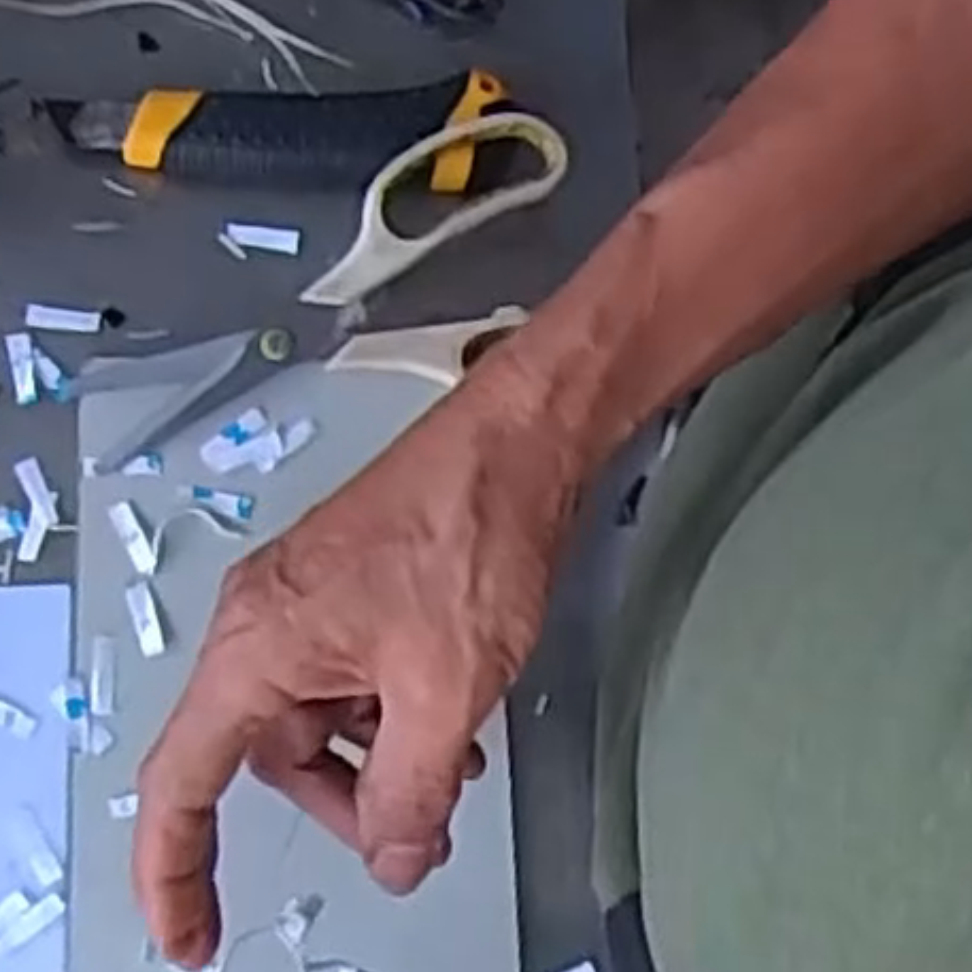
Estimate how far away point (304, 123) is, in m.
0.525
